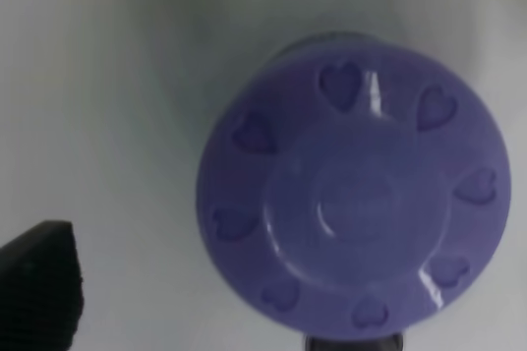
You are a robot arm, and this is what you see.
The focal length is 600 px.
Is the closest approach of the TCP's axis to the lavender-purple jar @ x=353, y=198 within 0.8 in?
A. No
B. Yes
B.
